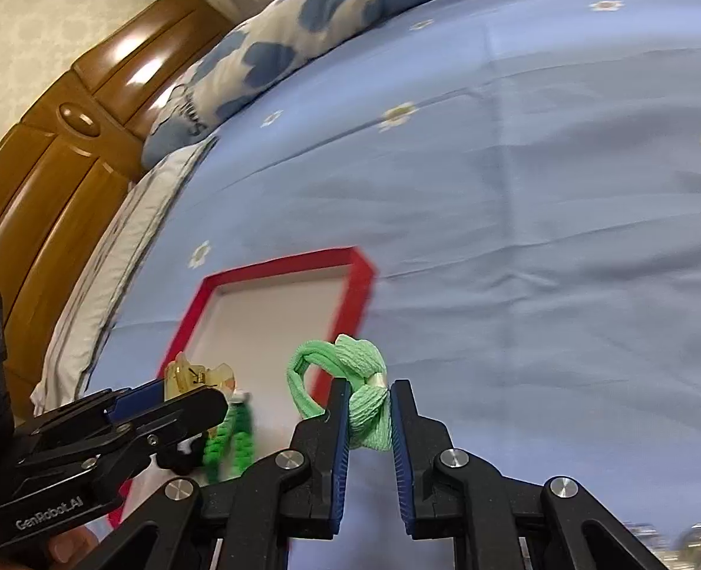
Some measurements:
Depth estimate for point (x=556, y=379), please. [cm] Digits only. 15.1
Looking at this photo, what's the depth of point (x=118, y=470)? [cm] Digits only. 10.5
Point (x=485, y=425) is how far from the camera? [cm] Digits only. 15.9
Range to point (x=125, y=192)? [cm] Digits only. 97.7
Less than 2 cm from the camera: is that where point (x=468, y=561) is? no
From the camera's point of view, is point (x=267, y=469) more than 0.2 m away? no
